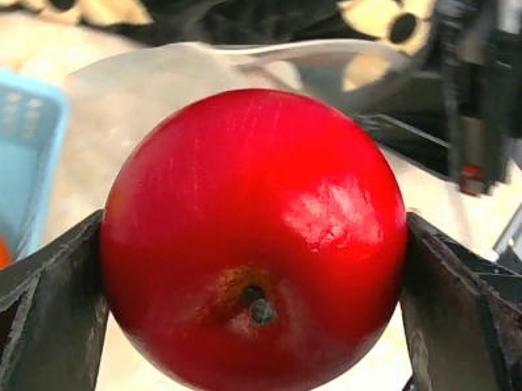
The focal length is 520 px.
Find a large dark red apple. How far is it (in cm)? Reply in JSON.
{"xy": [255, 224], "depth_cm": 10.5}
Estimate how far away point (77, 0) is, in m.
0.479
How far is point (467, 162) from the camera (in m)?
0.240
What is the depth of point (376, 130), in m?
0.292
